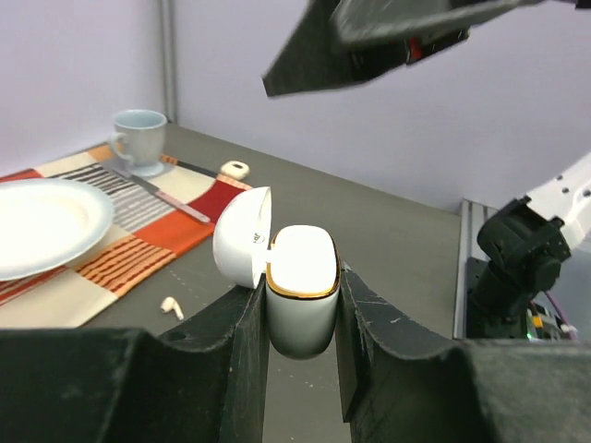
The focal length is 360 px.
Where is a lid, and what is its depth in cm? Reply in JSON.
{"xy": [243, 226], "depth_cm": 10.6}
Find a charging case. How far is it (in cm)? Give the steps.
Pixel: (300, 263)
Edges: (234, 197), (332, 334)
Size in pixels = sqrt((332 - 234)**2 + (334 - 197)**2) = 168 px
Actual size ~ 5.4 cm
Distance = focal length * actual size / size in pixels = 360 * 5.4 / 168 = 11.6 cm
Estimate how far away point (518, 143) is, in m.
0.658
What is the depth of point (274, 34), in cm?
72.7
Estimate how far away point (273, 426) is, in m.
0.324
